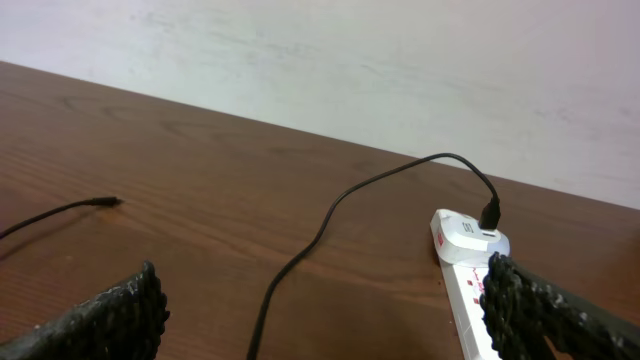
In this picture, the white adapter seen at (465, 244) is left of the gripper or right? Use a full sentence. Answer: Relative to the gripper, the white adapter seen at (465, 244) is on the right.
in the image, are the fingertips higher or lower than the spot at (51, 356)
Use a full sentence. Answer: In the image, the fingertips appear higher than the spot at (51, 356).
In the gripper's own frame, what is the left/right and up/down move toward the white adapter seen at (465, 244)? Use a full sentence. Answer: Aligning the claw with the white adapter seen at (465, 244) in the gripper frame takes 0.145 meters right and 0.121 meters down.
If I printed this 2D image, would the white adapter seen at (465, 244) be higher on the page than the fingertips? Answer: Yes.
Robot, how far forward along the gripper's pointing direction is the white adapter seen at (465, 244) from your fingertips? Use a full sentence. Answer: The approach depth from the fingertips to the white adapter seen at (465, 244) is about 0.193 meters.
